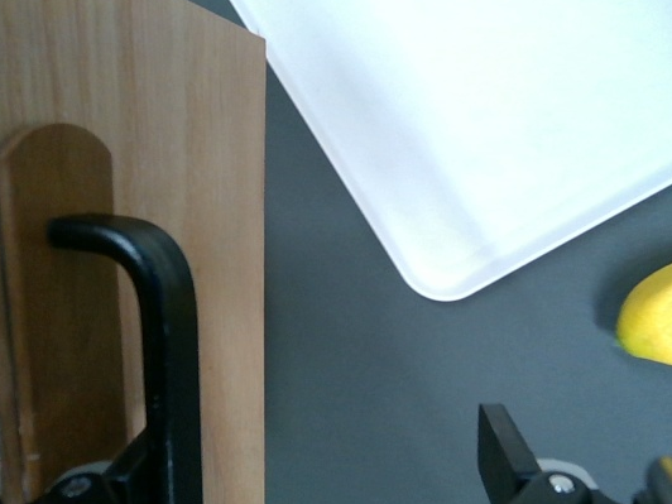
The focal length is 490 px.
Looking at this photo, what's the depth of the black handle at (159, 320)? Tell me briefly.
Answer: 114 millimetres.
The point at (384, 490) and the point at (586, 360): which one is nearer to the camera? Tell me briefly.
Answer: The closer one is the point at (586, 360).
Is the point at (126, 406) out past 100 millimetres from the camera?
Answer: yes
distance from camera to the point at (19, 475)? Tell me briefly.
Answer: Estimated at 123 millimetres.
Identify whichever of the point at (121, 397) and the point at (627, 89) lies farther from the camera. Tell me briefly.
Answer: The point at (627, 89) is deeper.
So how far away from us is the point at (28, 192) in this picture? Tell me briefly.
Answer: 119 millimetres or so.
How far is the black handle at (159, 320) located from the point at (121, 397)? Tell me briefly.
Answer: Approximately 51 millimetres.
